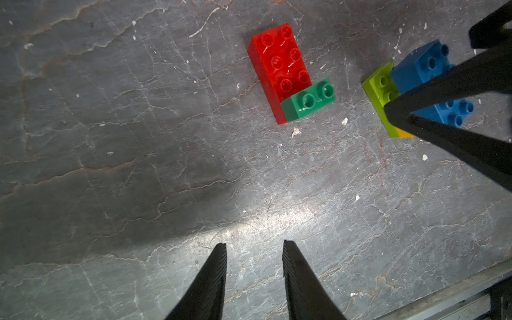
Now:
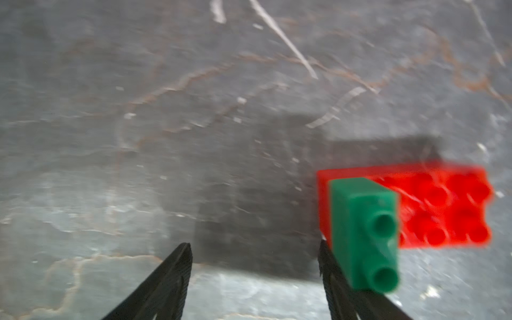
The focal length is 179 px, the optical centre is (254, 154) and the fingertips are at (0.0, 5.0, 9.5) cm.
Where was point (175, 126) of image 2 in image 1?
[78, 49]
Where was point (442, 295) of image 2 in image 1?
[301, 131]
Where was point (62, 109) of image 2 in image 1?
out of view
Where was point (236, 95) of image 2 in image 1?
[129, 19]
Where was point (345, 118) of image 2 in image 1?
[213, 28]
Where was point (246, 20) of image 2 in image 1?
out of view
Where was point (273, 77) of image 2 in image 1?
[154, 3]
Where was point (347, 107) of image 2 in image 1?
[212, 20]
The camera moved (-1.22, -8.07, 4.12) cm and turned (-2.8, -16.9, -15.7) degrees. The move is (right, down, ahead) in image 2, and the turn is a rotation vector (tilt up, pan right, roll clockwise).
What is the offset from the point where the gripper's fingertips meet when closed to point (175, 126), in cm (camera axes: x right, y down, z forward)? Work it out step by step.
In image 1: (78, 49)
Lens distortion: small
Without the rotation = (78, 49) rotated by (2.8, 16.9, 15.7) degrees = (184, 26)
Disparity in y = 26 − 126 = -100 px
Pixels from centre = 26 − 154 = -128 px
Depth = (focal length × move down − pixels from centre × move ahead) / disparity = (179 × (-8.07) − (-128) × 4.12) / (-100) = (-1444.53 − (-527.36)) / (-100) = -917.17 / (-100) = 9.2 cm
Right of the camera = (x − centre x) × depth / focal length = (175 − 254) × 9.2 / 179 = -4.1 cm
Down from the camera = (y − centre y) × depth / focal length = (126 − 154) × 9.2 / 179 = -1.4 cm
From the fingertips = (right, down, depth) − fingertips = (-4.1, -1.4, 9.2) − (0.0, 5.0, 9.5) = (-4.1, -6.4, -0.3) cm
Between the fingers? no
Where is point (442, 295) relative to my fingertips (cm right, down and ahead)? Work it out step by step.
In image 1: (301, 131)
Lens distortion: small
Without the rotation = (301, 131) rotated by (2.8, 16.9, 15.7) degrees = (371, 142)
Disparity in y = 142 − 295 = -153 px
Pixels from centre = 142 − 154 = -12 px
Depth = (focal length × move down − pixels from centre × move ahead) / disparity = (179 × (-8.07) − (-12) × 4.12) / (-153) = (-1444.53 − (-49.44)) / (-153) = -1395.09 / (-153) = 9.1 cm
Right of the camera ≈ 9.5 cm
Down from the camera ≈ 6.7 cm
From the fingertips = (right, down, depth) − fingertips = (9.5, 6.7, 9.1) − (0.0, 5.0, 9.5) = (9.5, 1.7, -0.4) cm
Between the fingers? no
